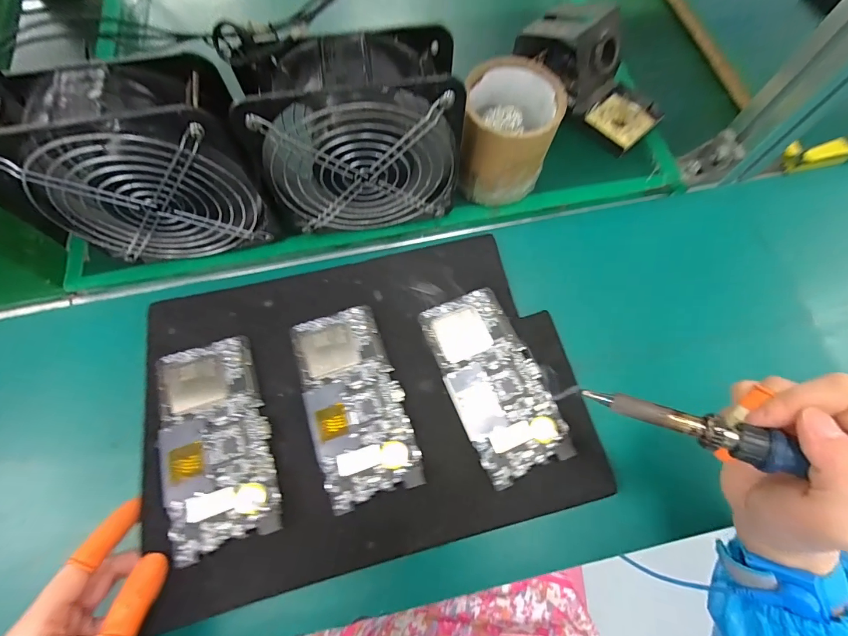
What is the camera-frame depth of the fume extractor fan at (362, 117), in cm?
31.2
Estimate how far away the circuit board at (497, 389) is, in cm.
32.5
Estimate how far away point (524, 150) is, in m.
0.319
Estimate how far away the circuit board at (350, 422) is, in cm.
31.6
